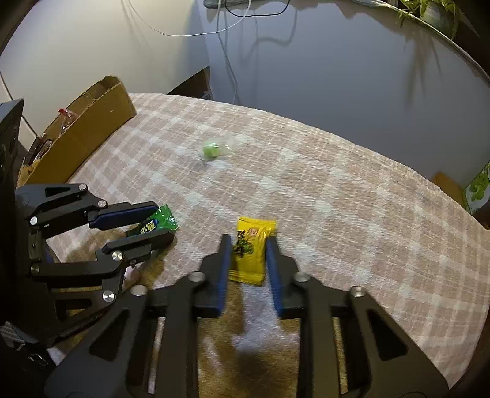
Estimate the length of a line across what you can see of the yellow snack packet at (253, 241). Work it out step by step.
True size ≈ 4.5 cm
Endpoints: (247, 284), (257, 219)
Size in the image = √((257 - 247)² + (284 - 219)²) = 66 px
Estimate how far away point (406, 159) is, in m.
0.48
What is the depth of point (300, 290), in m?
0.07
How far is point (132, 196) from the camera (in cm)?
16.0
